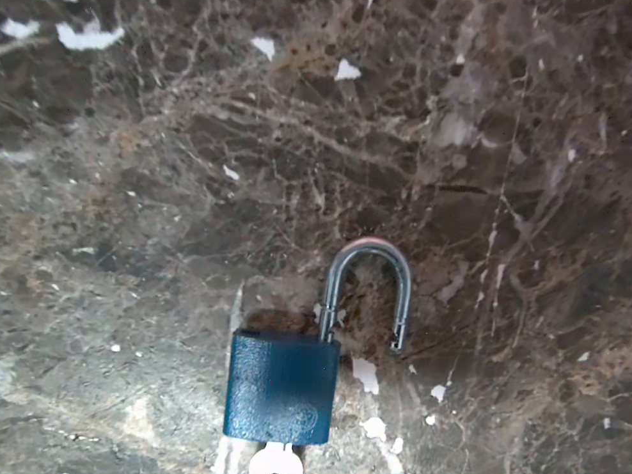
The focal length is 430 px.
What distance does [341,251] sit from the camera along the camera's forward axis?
0.499 feet

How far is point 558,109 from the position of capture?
5.97 inches

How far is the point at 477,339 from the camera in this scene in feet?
0.502

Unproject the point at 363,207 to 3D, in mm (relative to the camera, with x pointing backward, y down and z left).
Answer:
(-155, -8, -17)

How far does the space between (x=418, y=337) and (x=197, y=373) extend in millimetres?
83

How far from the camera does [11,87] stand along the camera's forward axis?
0.161 meters

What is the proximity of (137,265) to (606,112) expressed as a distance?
0.567 ft

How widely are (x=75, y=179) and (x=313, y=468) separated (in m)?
0.130

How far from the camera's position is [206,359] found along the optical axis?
0.520 feet

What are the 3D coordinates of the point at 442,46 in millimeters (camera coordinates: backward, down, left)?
(-154, -59, -44)

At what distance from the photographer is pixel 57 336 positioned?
0.528 ft

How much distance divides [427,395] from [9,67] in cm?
17.9

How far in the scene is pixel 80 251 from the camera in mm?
160

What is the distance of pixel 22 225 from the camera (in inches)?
6.35

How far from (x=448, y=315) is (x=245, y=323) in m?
0.075

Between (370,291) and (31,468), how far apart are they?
14.3 centimetres

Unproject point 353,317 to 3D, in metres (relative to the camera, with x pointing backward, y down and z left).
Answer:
(-0.156, 0.029, -0.014)

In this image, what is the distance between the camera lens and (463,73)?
154 mm
